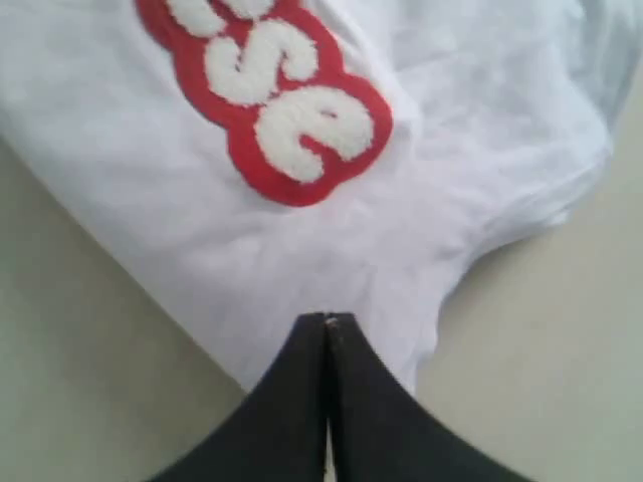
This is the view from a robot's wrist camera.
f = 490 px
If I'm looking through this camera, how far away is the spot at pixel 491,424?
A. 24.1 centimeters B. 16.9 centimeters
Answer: A
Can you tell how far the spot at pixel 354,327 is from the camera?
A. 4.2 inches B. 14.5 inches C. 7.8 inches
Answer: A
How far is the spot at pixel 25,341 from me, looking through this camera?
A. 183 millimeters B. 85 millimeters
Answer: A
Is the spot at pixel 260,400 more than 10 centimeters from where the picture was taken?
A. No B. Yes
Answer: A
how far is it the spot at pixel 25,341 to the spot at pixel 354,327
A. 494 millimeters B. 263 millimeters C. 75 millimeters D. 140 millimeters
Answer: D
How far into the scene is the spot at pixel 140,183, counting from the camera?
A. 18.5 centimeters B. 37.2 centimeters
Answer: A
